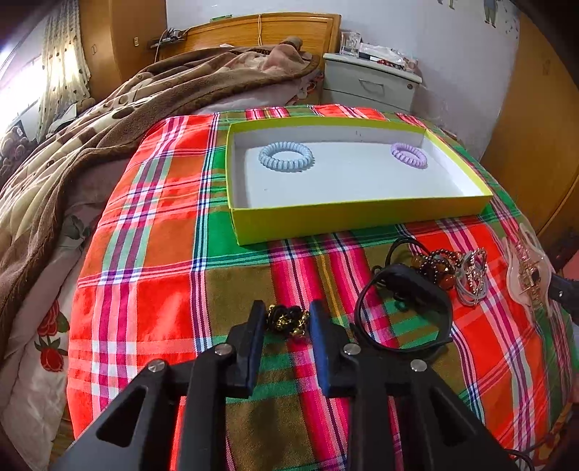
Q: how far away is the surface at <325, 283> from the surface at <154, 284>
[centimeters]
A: Approx. 12 centimeters.
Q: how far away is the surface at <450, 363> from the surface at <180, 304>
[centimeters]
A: Approx. 18 centimeters.
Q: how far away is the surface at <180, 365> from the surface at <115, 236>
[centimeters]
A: Approx. 15 centimeters.
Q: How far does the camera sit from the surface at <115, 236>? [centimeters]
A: Approx. 16 centimeters.
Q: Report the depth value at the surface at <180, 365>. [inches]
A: Approx. 3 inches.
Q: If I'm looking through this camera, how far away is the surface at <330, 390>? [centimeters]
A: Approx. 6 centimeters.
